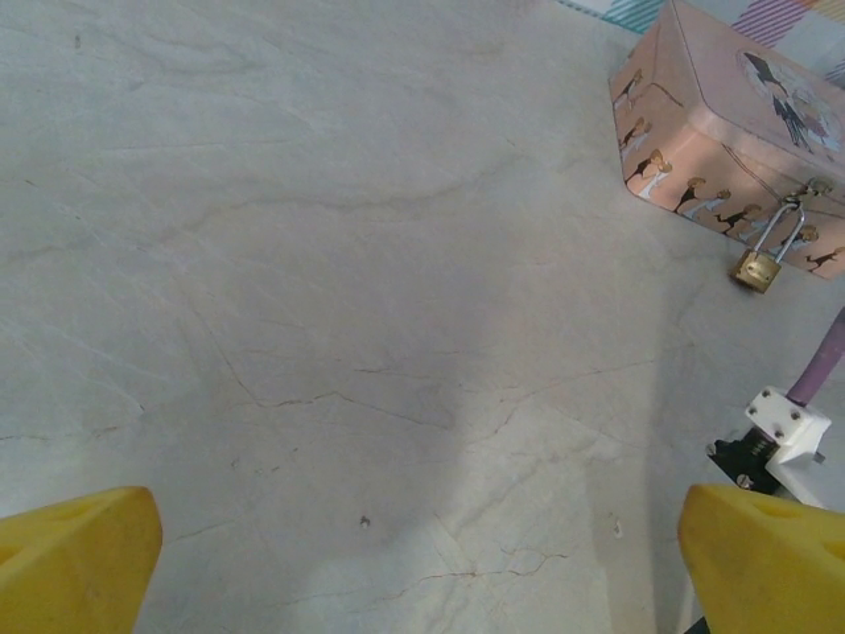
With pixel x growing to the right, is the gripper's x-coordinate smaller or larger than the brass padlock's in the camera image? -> Smaller
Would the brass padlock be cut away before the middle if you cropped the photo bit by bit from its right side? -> Yes
